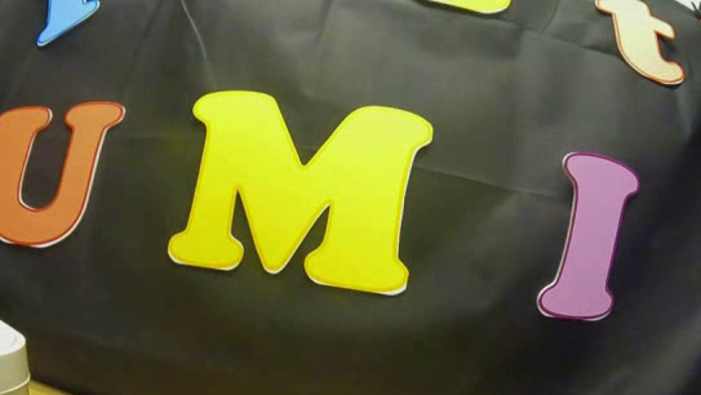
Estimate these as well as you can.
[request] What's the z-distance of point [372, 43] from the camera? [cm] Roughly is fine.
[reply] 68 cm.
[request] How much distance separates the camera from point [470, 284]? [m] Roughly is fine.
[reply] 0.58 m.
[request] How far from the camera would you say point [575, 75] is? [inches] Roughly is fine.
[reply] 27 in.
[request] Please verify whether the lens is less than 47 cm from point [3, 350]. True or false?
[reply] True.
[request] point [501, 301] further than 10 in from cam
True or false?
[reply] True.
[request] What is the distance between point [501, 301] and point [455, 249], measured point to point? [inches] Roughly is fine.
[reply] 5 in.
